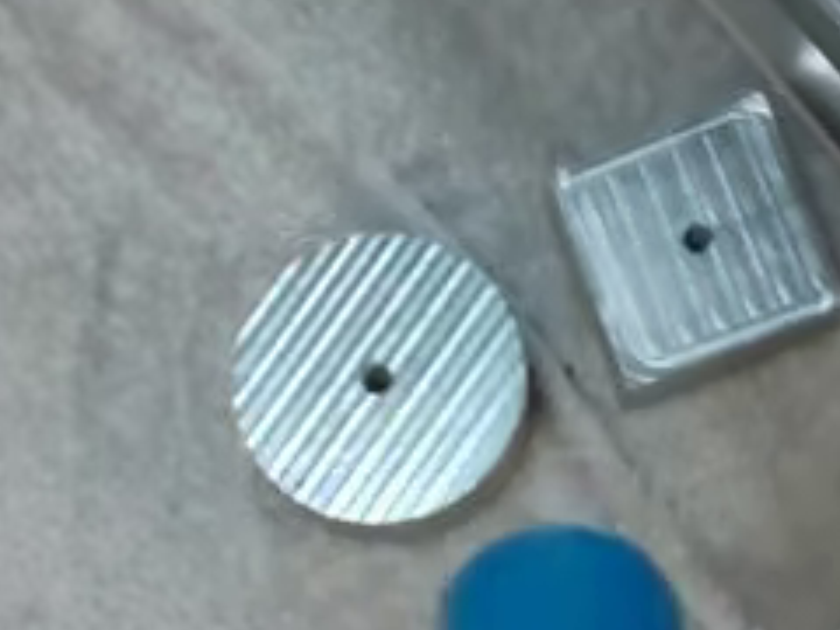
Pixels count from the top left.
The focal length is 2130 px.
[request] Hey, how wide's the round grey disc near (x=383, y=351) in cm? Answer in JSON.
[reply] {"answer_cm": 4.9}
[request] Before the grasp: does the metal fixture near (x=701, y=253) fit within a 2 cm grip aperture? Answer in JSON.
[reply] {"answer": false}
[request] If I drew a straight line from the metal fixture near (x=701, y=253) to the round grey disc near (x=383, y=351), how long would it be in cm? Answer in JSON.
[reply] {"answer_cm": 5.6}
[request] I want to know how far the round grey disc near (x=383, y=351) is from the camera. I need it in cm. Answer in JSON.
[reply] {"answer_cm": 35.6}
